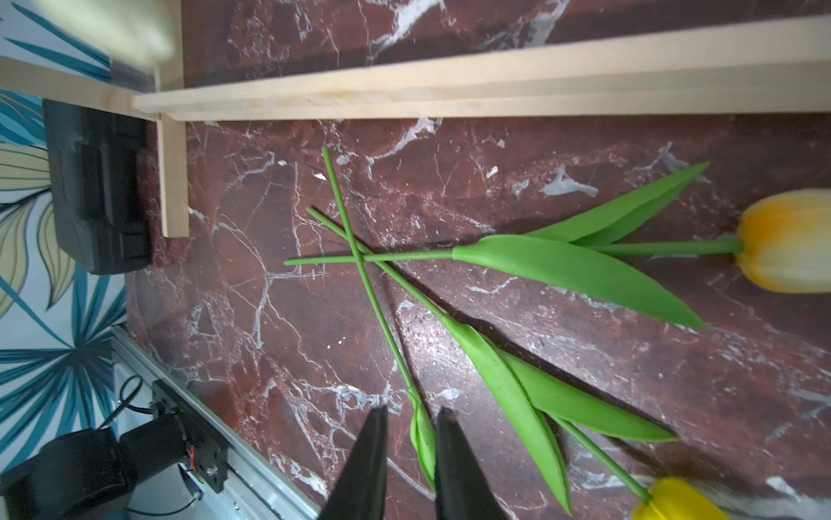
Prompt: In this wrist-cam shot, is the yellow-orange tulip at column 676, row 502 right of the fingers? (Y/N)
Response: Y

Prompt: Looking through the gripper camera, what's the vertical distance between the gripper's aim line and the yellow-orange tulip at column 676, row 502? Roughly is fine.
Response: down by 56 millimeters

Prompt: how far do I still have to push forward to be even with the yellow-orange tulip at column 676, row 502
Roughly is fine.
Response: around 6 millimeters

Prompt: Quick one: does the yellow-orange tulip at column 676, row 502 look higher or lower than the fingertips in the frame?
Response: lower

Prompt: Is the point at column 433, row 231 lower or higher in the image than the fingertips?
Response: higher

